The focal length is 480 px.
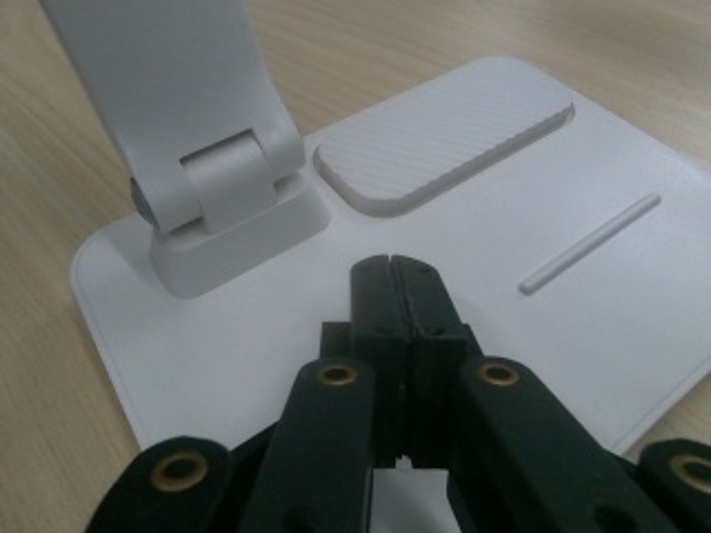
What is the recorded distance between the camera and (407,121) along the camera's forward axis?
154 mm

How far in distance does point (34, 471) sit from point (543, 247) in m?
0.135

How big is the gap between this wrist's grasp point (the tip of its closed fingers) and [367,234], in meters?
0.024

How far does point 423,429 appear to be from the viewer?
0.251ft

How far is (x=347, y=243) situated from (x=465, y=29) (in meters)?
0.163

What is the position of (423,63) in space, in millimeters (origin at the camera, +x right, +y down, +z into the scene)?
(30, -91, 217)

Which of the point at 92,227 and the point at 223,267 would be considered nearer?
the point at 223,267

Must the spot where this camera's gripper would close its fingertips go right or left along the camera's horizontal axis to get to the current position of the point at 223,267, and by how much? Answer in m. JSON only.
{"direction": "left", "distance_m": 0.039}

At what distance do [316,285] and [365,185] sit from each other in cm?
3.3

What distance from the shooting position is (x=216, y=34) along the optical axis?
0.311ft

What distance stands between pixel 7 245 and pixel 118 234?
4.8 centimetres

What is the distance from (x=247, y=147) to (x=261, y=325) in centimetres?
4.2

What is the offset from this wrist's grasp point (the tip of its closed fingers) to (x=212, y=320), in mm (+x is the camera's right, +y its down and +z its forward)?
(-42, 7, 6)

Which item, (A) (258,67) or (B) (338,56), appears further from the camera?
(B) (338,56)

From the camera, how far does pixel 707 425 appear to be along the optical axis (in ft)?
0.374

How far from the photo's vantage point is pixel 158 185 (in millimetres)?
98

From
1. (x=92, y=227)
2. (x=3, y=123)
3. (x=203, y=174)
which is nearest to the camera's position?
(x=203, y=174)

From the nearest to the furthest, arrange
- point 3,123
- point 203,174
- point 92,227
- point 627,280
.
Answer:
point 203,174 < point 627,280 < point 92,227 < point 3,123

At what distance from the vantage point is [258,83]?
0.104 metres

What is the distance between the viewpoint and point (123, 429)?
0.114 meters

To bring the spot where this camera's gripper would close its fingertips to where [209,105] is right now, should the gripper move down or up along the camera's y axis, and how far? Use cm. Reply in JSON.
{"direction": "up", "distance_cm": 4.0}

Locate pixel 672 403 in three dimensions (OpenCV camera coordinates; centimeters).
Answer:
(6.8, 2.9, 10.5)

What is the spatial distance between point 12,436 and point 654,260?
16.6 cm

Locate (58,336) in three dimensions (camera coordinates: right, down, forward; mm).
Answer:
(-82, 19, 130)

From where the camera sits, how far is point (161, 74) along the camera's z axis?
0.302ft

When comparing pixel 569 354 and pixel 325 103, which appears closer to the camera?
pixel 569 354

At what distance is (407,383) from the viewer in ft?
0.252
